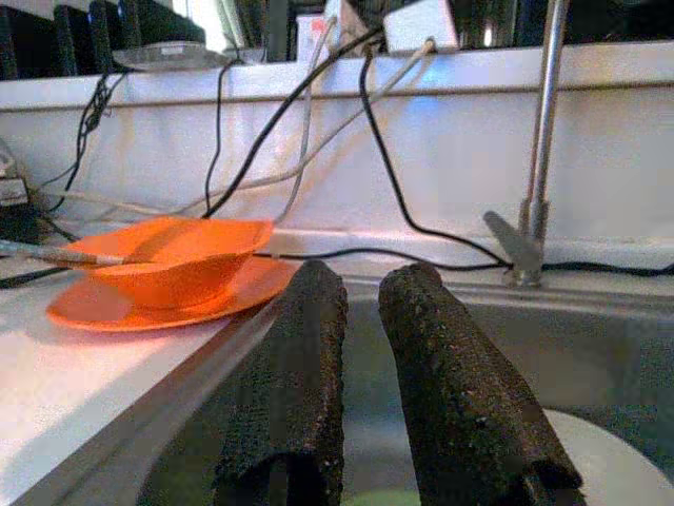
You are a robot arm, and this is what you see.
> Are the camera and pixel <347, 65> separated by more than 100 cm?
No
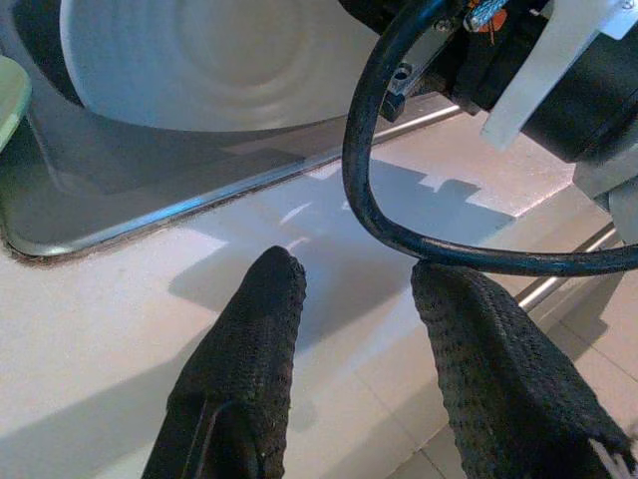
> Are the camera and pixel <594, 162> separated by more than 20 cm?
No
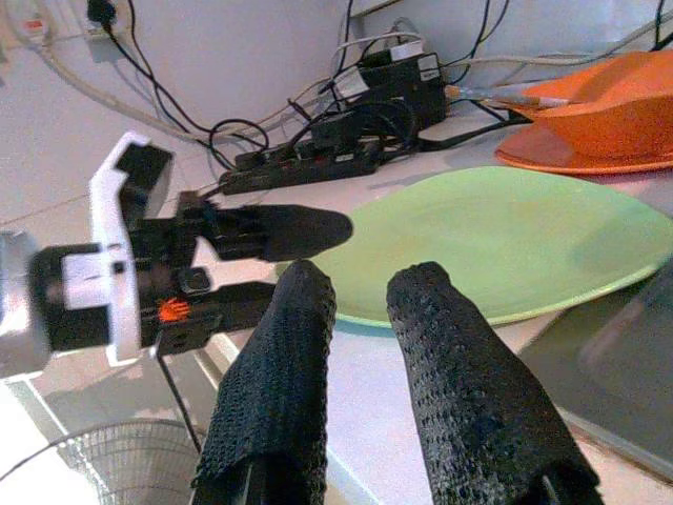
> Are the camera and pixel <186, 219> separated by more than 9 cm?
Yes
